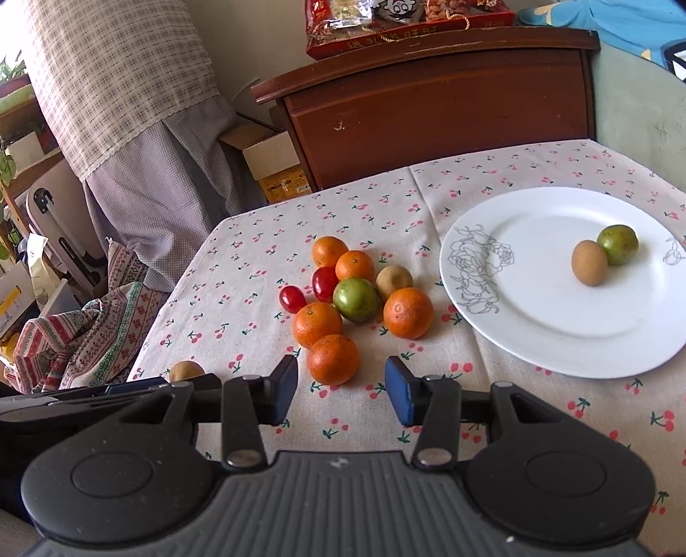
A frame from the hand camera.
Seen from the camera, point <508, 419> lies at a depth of 6.5 cm.
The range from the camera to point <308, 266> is 29.8 cm.
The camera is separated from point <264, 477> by 5.0 cm.
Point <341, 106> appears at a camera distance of 38.7 cm.
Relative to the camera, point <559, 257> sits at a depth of 19.7 cm.
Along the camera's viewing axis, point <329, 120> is 40.1 cm out.
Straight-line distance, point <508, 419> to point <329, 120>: 42.2 cm.
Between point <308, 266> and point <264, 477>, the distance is 25.3 cm.
